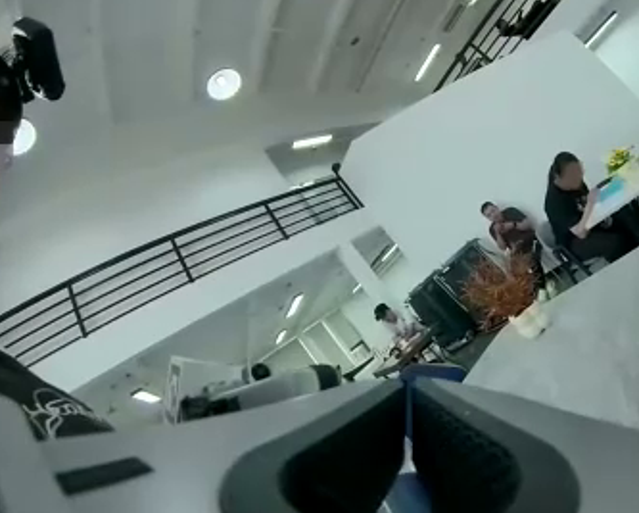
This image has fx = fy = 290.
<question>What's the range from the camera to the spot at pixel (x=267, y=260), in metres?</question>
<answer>Around 4.434 metres.</answer>
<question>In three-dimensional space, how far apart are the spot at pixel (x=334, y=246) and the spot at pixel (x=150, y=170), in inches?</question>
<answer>Around 135.3 inches.</answer>
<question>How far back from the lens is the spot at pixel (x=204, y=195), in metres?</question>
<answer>Around 4.958 metres.</answer>
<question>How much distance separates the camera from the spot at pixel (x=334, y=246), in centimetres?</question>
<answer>Around 476.0 centimetres.</answer>
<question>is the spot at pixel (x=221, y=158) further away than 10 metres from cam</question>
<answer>No.</answer>
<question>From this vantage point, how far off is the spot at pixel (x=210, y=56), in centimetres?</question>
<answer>Around 493.8 centimetres.</answer>
